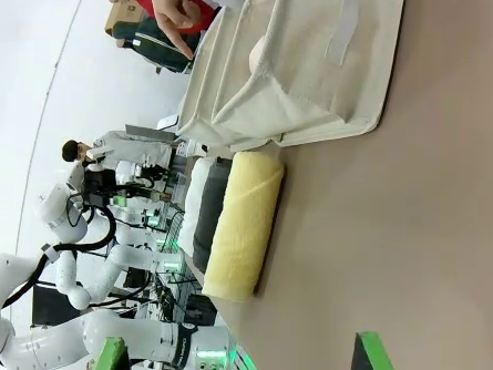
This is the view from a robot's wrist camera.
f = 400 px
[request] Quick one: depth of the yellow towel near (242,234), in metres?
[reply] 0.556 m
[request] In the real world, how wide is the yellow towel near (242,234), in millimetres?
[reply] 74 mm
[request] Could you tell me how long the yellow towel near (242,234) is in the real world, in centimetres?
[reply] 20.9 cm
